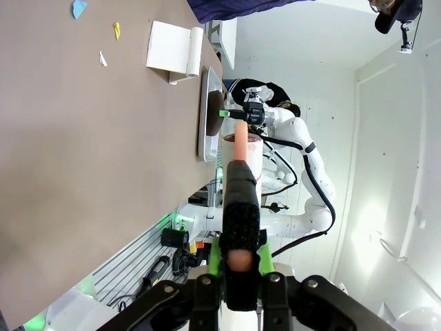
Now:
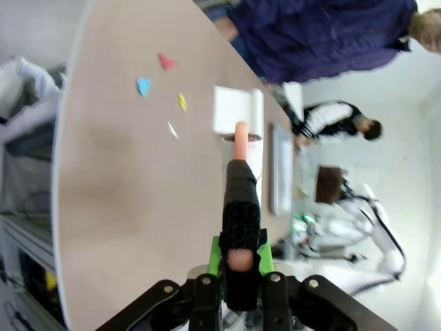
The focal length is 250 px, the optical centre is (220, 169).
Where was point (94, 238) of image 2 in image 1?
[13, 187]
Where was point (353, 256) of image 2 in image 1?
[274, 205]
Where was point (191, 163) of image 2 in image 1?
[121, 99]
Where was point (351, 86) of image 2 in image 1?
[286, 43]
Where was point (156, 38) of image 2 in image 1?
out of view
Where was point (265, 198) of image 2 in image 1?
[194, 144]
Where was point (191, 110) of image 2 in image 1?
[125, 41]
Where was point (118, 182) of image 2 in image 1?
[39, 117]
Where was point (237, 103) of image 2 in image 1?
[175, 38]
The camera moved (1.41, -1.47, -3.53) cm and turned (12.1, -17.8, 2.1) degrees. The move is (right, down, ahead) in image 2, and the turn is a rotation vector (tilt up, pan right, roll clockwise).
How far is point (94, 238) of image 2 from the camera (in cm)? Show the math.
Same point in image 1: (13, 187)
Lens distortion: too large to triangulate
Depth by eye ≈ 26.5 cm
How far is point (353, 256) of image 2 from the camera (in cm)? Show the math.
Same point in image 1: (274, 205)
Lens distortion: too large to triangulate
Depth by eye ≈ 231.2 cm
